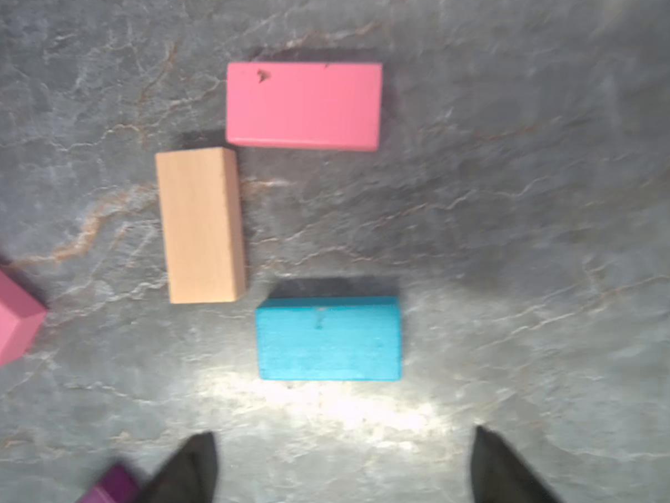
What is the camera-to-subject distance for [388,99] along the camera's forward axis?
0.15 m

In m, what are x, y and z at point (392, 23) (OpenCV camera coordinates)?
(0.023, -0.086, 0.150)

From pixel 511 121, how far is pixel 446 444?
0.430 ft

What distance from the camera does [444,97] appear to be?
15.0cm

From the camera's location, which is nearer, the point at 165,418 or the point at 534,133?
the point at 534,133

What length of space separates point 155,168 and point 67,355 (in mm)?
99

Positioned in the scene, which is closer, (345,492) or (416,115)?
(416,115)

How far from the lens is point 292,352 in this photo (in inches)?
6.13

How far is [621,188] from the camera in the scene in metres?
0.14

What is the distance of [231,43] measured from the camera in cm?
15.9

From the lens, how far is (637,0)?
13.8 centimetres

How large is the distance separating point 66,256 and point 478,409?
0.20 m

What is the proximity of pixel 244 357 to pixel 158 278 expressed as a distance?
0.05 metres

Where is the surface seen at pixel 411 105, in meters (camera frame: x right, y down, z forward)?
(0.031, -0.055, 0.152)

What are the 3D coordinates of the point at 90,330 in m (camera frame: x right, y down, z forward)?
(-0.119, 0.035, 0.184)

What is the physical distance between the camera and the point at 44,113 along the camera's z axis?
0.17 m

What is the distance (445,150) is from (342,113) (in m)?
0.04

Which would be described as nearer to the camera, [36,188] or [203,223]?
[203,223]

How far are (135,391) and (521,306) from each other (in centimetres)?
18.2

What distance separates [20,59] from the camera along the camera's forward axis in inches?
6.79

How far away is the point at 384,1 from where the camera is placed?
14.9 cm
